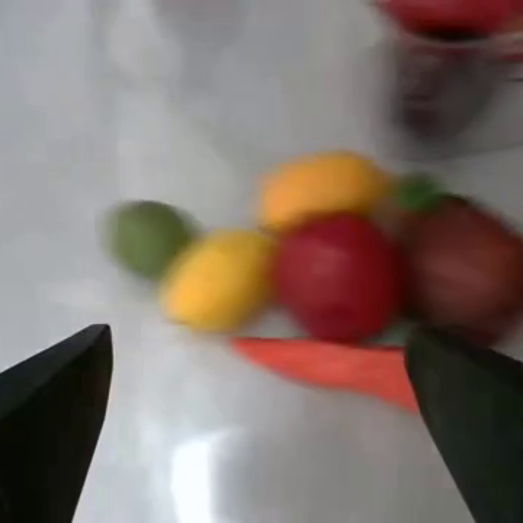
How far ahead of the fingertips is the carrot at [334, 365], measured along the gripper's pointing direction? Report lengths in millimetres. around 114 mm
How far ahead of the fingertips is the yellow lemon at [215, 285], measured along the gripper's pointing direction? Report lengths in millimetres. around 132 mm
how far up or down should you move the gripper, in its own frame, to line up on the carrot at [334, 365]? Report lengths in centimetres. down 7.5 cm
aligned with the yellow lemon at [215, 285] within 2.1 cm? nope
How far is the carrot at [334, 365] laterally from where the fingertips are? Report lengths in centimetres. right 5.1 cm
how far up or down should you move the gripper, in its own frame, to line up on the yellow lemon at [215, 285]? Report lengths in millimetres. down 38 mm
